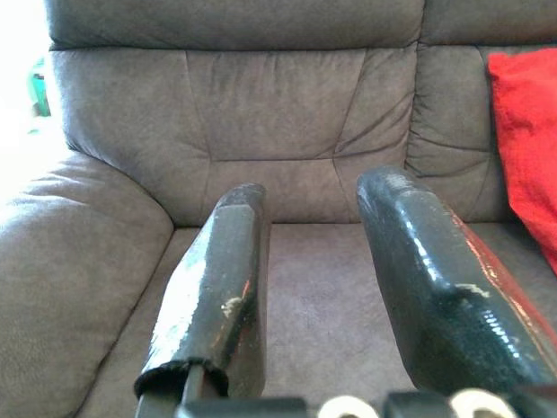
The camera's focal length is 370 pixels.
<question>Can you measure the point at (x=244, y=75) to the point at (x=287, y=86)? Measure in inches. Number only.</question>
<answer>3.1</answer>
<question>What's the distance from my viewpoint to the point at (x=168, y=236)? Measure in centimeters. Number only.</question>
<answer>66.1</answer>
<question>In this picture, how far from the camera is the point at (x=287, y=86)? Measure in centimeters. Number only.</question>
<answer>62.7</answer>
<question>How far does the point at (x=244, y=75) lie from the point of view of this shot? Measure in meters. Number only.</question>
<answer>0.624</answer>
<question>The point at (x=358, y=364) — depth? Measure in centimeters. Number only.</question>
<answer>41.8</answer>
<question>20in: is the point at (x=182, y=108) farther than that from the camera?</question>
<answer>yes</answer>
